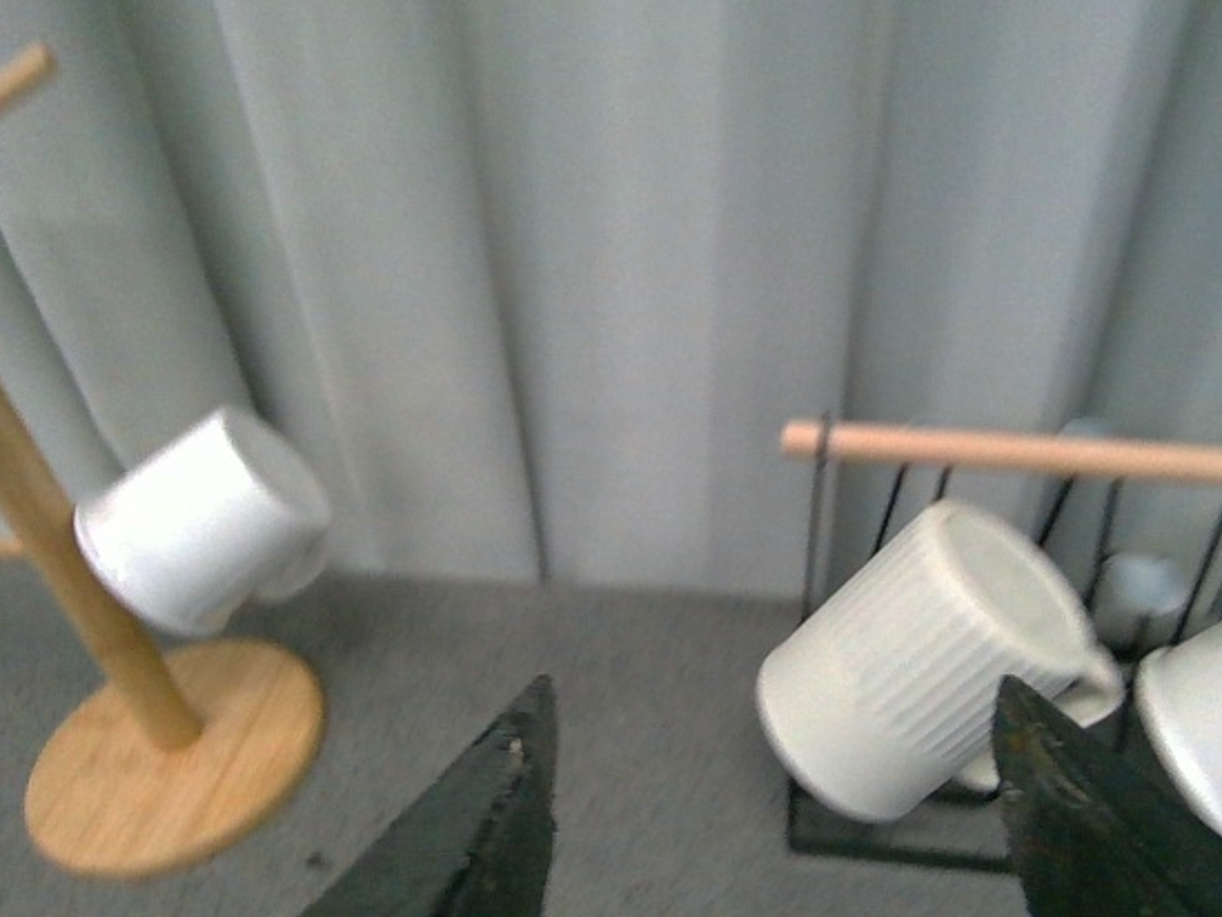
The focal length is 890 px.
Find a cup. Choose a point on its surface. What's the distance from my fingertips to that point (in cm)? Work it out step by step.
Where the fingertips would meet: at (756, 699), depth ~ 10.0 cm
Cup: at (219, 521), depth ~ 33.4 cm
Ahead = object depth - fingertip depth = 33.4 - 10.0 = 23.4 cm
Right of the fingertips ~ -18.5 cm
Down from the fingertips ~ -1.4 cm
Straight-line distance = sqrt(ahead**2 + right**2 + down**2) = sqrt(23.4**2 + (-18.5)**2 + (-1.4)**2) = 29.9 cm
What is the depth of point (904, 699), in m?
0.30
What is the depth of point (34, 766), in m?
0.43
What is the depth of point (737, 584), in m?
0.51
